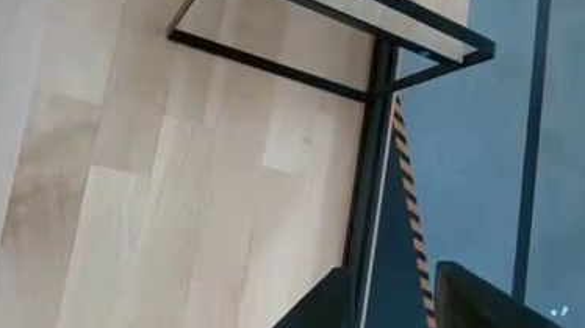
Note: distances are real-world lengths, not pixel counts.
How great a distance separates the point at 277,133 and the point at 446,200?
1286 mm

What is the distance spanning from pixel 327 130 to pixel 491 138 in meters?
1.429

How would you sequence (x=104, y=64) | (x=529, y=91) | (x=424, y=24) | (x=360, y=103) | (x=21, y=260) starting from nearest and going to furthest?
(x=424, y=24)
(x=21, y=260)
(x=104, y=64)
(x=360, y=103)
(x=529, y=91)

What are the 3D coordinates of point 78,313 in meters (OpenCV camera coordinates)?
(-0.165, 0.117, 0.402)

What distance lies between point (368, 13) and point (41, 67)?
0.250 metres

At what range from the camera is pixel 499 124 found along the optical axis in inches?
70.44

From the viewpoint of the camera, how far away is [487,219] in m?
1.725

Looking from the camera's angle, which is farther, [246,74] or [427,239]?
[427,239]

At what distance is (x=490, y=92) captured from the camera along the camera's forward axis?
1783mm

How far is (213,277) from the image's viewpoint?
0.449 m

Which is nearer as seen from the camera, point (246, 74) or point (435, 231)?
point (246, 74)

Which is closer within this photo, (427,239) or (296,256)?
(296,256)

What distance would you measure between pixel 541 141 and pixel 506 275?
544 mm

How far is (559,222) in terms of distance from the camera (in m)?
1.886

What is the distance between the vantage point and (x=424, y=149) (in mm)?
1630

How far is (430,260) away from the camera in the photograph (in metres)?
1.605

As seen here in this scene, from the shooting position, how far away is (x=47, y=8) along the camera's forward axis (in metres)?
0.416

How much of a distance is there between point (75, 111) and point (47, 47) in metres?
0.051

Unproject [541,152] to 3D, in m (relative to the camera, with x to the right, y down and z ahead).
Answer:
(0.956, -0.047, 1.872)

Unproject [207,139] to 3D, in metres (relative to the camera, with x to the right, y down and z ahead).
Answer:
(-0.074, -0.021, 0.459)

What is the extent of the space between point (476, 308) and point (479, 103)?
5.932 feet

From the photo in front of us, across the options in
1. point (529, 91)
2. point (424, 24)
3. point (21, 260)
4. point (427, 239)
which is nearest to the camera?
point (424, 24)

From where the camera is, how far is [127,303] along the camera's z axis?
0.417 meters
